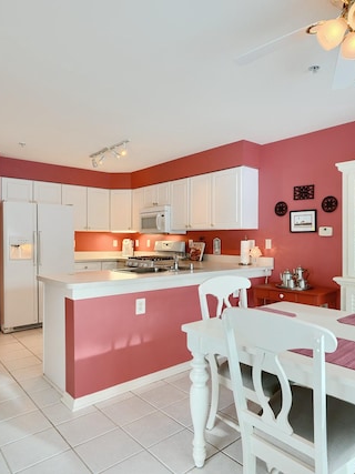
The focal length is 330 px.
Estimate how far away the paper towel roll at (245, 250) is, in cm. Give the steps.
Edges: (246, 239), (246, 265)
True span: about 30.7 cm
Span in the image = 265 - 239 = 26 px
Distance = focal length * true span / span in the image = 330 * 30.7 / 26 = 389.7 cm
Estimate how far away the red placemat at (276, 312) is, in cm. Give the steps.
Edges: (257, 307), (296, 316)
True span: about 24.6 cm
Span in the image = sqrt((296 - 257)^2 + (316 - 307)^2) = 40 px
Distance = focal length * true span / span in the image = 330 * 24.6 / 40 = 203.0 cm
